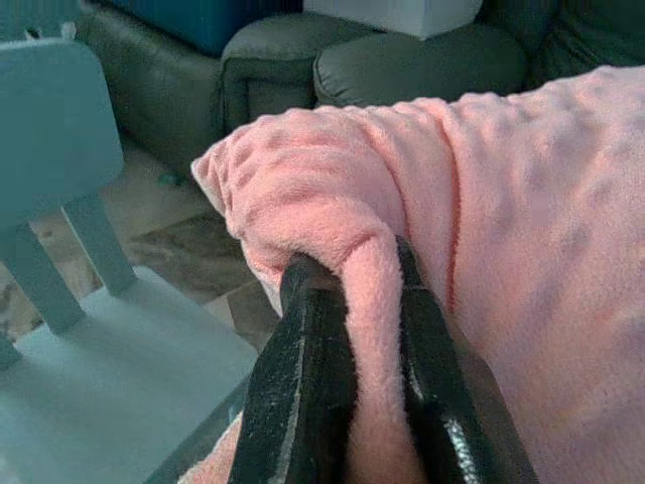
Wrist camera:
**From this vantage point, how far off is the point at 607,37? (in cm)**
84.0cm

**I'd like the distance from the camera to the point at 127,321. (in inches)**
23.4in

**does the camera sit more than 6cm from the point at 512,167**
yes

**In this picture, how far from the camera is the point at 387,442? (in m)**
0.057m

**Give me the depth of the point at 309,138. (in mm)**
123mm

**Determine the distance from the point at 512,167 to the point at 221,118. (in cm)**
86.9cm

